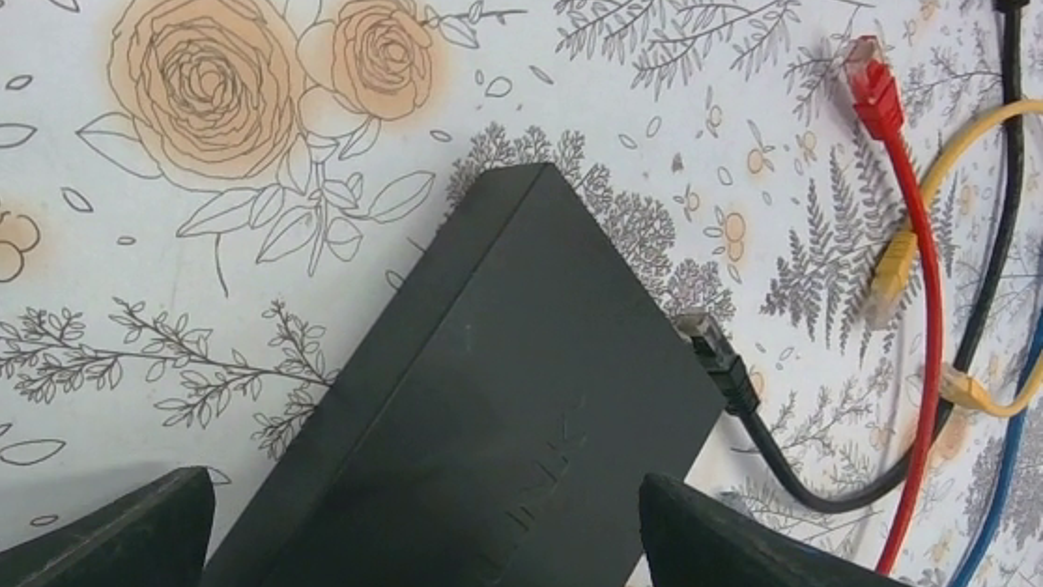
Query: The small red plastic plug at pixel [870, 81], length end to end?
Result: about 3.9 centimeters
Query: What's the distance from my viewpoint to the small red plastic plug at pixel [870, 81]?
Result: about 26.5 centimeters
